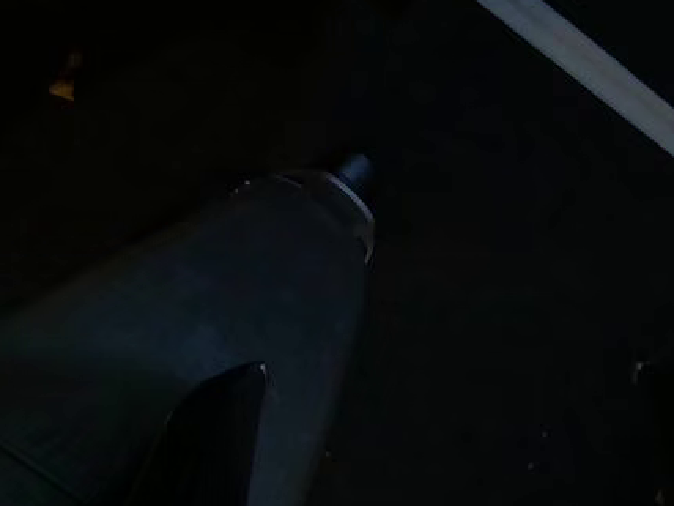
(1) What's the camera depth reading for the spot at 145,125?
Solution: 21.5 inches
(2) Could you check if the spot at 539,107 is closer to the camera than 40 inches? Write 1 for yes and 0 for no.
Solution: 1
(3) i need the depth for the spot at 98,153
Solution: 21.7 inches
(4) Tell me the distance from the camera to the spot at 528,210.
Solution: 21.6 inches
(5) How far into the scene is the spot at 504,424, counting from the camera?
Solution: 23.7 inches
(6) I'd like the distance from the camera to the spot at 449,418.
Solution: 23.6 inches
(7) What's the camera depth reading for the spot at 655,79?
Solution: 20.7 inches
